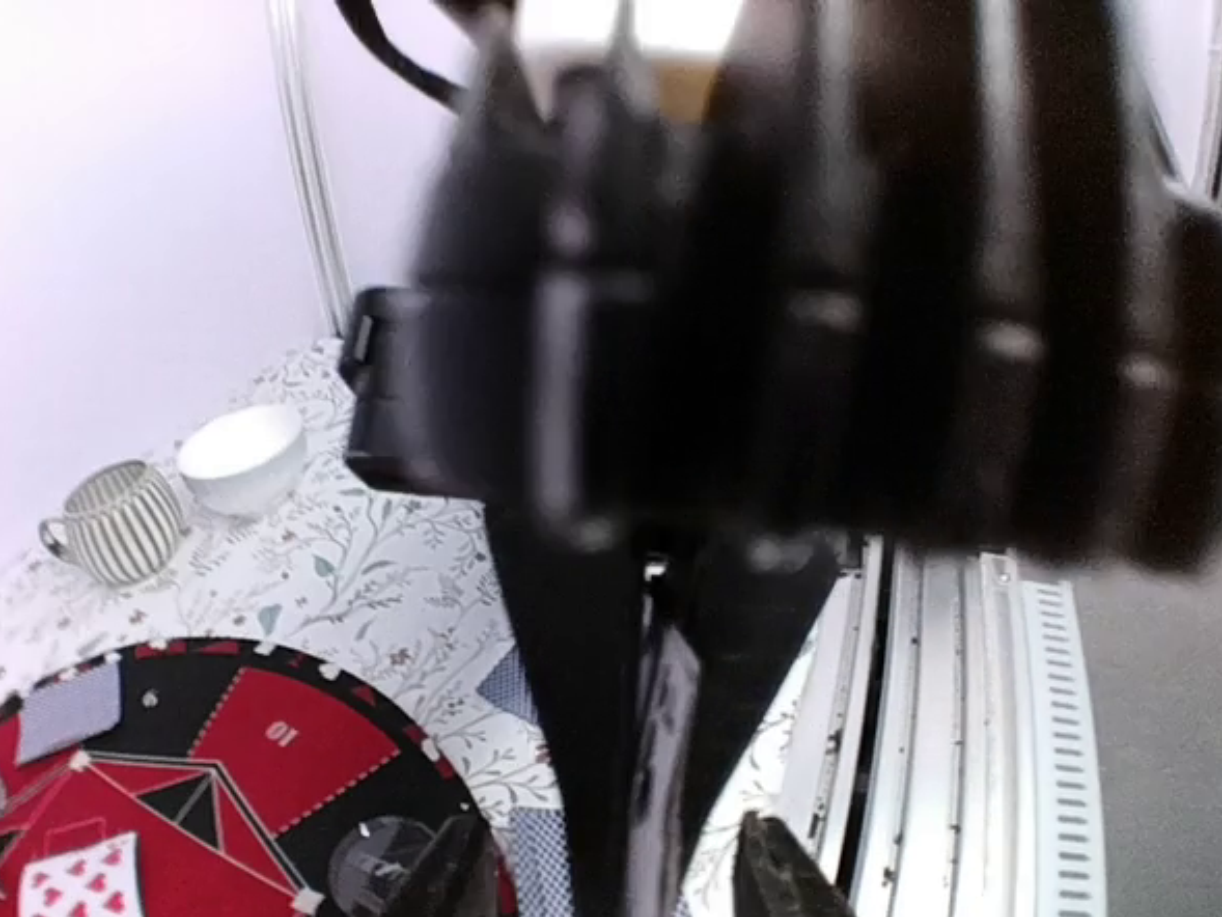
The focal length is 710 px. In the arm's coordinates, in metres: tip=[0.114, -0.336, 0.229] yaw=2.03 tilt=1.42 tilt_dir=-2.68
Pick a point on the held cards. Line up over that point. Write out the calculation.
Held cards: at (658, 789)
Going straight down, the gripper lands at: (614, 846)
Gap right in the image ~ 0.005 m
Gap up in the image ~ 0.002 m
Image right, in the arm's axes = (cos(yaw), sin(yaw)) = (cos(2.03), sin(2.03)) = (-0.443, 0.896)
Image up, in the arm's axes = (-sin(yaw), cos(yaw)) = (-0.896, -0.443)
Move = gap right * image right + gap up * image up = 0.005 * (-0.443, 0.896) + 0.002 * (-0.896, -0.443) = (-0.004, 0.004) m
Goal = tip + move = (0.114, -0.336) + (-0.004, 0.004) = (0.110, -0.332) m
Distance to move = sqrt((-0.004)**2 + 0.004**2) = 0.006 m
Lined up already (within 0.02 m)? 0.006 < 0.02, so yes
